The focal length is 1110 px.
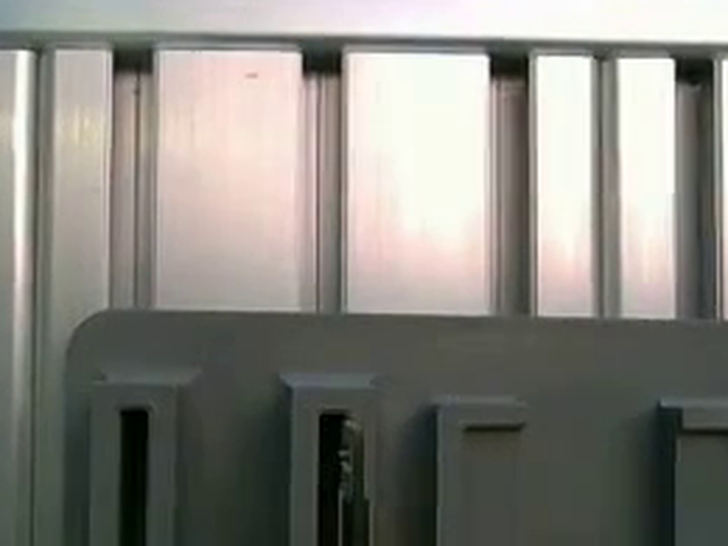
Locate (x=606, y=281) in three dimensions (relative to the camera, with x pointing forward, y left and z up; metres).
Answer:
(0.237, -0.050, -0.002)

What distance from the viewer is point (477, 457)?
216mm

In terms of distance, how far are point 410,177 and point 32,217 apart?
0.259 feet

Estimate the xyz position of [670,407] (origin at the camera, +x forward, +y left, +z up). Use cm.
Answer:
(22.4, -6.0, -2.7)

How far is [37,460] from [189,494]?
0.106 ft

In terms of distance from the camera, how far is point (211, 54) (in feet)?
0.764

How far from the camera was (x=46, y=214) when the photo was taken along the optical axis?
22.7 cm

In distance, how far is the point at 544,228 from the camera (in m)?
0.237

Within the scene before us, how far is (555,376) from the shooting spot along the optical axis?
22.7 centimetres

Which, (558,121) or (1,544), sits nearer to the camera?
(1,544)

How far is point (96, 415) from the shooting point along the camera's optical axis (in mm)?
198

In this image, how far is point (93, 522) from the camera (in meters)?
0.196

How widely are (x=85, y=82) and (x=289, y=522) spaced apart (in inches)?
3.95

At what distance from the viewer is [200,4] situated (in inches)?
9.20

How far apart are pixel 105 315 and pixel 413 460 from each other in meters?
0.068

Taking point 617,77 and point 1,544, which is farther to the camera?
point 617,77

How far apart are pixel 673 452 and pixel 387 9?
10.7 centimetres

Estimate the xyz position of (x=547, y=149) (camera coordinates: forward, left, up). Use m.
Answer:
(0.239, -0.038, 0.026)

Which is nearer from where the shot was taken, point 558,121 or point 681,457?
point 681,457

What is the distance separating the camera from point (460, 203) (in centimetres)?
23.5

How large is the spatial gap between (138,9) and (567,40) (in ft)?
0.296
